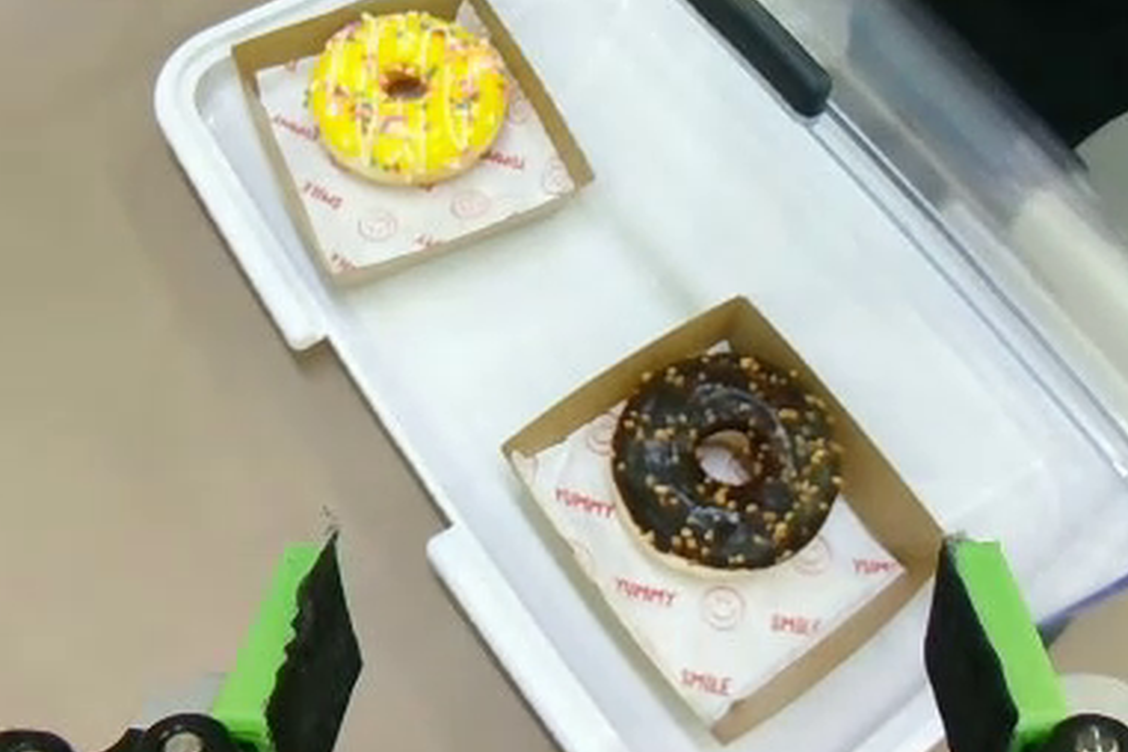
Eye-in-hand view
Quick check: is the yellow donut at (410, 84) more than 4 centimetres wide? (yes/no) yes
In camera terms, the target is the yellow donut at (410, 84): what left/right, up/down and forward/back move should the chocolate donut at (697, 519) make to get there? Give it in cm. left 13.0, up 18.4, forward 9.9
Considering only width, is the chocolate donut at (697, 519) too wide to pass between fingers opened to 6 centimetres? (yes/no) yes
